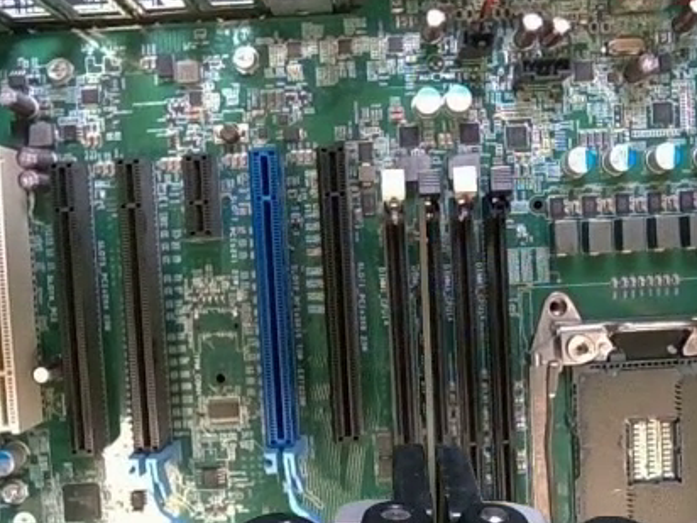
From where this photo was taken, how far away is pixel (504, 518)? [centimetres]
Approx. 10.9 centimetres
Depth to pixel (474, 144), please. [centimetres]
Approx. 20.9 centimetres
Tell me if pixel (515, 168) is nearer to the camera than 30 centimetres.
Yes
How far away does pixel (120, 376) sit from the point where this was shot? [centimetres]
Approx. 21.5 centimetres
